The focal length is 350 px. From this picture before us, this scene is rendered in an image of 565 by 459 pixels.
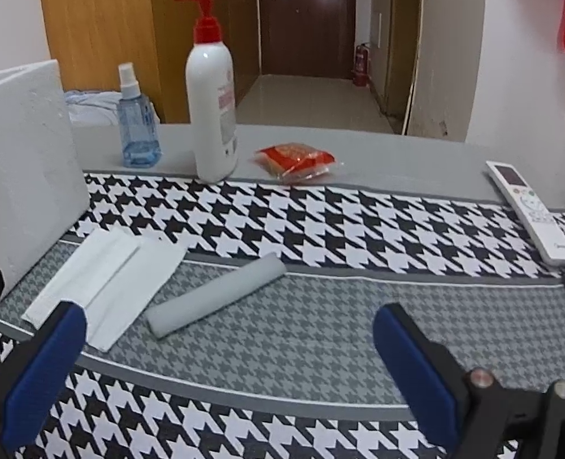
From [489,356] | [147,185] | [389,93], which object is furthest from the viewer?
[389,93]

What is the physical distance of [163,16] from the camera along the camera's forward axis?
1.198 meters

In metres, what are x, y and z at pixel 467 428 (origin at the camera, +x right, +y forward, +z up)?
(0.041, 0.057, -0.042)

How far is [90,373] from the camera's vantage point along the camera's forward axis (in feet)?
0.602

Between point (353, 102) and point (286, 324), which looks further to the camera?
point (353, 102)

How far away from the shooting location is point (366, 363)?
205mm

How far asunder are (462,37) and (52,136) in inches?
57.49

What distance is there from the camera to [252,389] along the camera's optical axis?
0.190m

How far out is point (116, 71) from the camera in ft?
4.159

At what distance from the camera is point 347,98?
297.6 cm

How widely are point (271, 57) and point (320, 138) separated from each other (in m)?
3.483

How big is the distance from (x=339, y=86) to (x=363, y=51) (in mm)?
470

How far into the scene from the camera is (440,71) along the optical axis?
4.622ft

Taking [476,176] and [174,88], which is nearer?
[476,176]

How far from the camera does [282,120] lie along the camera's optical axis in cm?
251.0

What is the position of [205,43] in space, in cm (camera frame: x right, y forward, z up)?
(-6.9, 29.1, 17.8)

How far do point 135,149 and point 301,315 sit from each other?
0.284m

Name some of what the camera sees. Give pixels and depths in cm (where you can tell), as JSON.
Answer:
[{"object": "blue spray bottle", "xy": [138, 120], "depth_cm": 36.2}, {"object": "red snack packet", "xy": [296, 160], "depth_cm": 36.0}, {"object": "houndstooth cloth", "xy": [285, 454], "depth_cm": 15.8}, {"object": "remote", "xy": [531, 211]}, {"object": "white pump bottle", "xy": [212, 103], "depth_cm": 31.2}]
